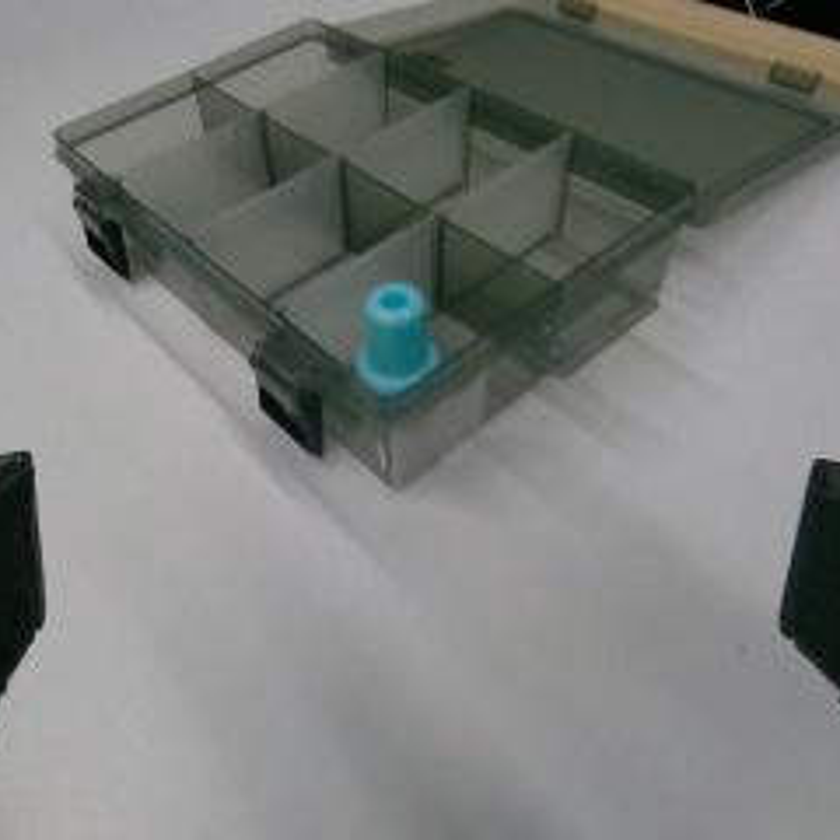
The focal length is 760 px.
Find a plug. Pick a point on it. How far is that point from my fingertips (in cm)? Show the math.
Where the fingertips would meet: pixel (395, 464), depth ≈ 11.2 cm
Plug: pixel (397, 337), depth ≈ 21.5 cm
Forward = object depth - fingertip depth = 21.5 - 11.2 = 10.3 cm
Right of the fingertips ≈ 0.9 cm
Down from the fingertips ≈ -3.0 cm
Straight-line distance = sqrt(forward^2 + right^2 + down^2) = sqrt(10.3^2 + 0.9^2 + (-3.0)^2) = 10.8 cm
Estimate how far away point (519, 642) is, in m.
0.19
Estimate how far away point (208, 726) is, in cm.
18.3
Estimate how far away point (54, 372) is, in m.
0.27
